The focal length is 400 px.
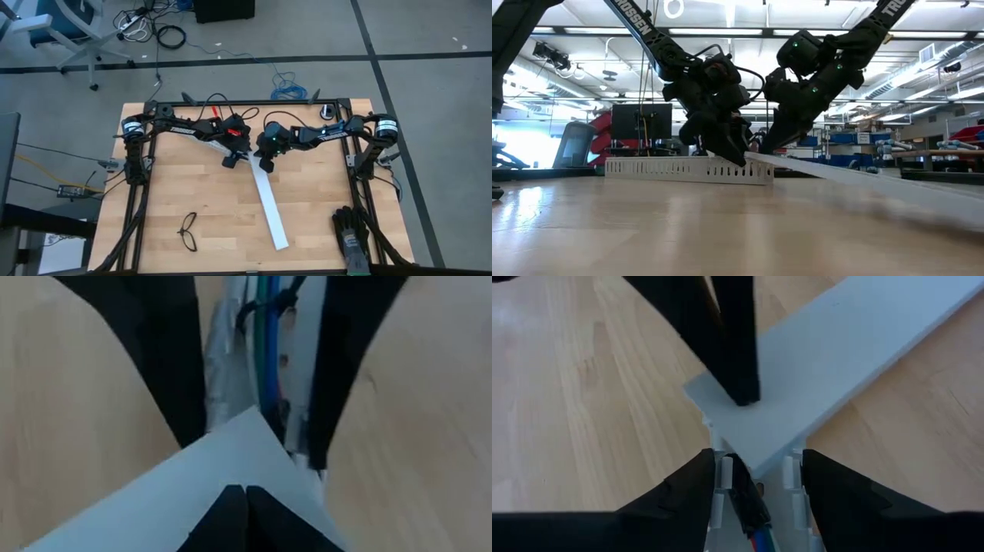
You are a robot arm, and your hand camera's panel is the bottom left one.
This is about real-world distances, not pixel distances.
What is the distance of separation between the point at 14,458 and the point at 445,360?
0.19m

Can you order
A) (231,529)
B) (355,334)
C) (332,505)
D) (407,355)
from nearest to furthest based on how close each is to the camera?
(231,529) < (355,334) < (332,505) < (407,355)

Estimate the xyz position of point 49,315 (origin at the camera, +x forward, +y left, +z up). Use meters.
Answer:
(0.200, 0.103, 0.052)

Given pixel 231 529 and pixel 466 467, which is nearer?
pixel 231 529

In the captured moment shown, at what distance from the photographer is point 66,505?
0.16 m

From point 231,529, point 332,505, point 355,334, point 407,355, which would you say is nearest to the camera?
point 231,529

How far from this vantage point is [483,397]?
0.17 metres

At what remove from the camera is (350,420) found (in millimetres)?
168

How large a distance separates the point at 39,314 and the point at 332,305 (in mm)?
162

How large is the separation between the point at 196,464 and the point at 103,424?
0.270 ft

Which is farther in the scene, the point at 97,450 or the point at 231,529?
the point at 97,450

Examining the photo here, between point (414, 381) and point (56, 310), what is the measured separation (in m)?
0.17

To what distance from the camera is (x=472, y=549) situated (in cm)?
14.5

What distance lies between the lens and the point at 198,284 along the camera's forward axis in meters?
0.20

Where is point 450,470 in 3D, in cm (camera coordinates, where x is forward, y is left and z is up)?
(15.7, -7.6, -2.2)

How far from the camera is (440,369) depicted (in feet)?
0.57

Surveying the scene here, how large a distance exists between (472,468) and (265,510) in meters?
0.10

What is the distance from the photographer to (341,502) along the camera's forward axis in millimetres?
154

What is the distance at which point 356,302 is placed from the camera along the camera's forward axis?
0.11 metres

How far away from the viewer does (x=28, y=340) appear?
0.640 feet

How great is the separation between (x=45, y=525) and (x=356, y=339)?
0.461 ft

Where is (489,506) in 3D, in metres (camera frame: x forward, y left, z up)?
(0.151, -0.087, -0.034)

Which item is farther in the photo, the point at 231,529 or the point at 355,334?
the point at 355,334
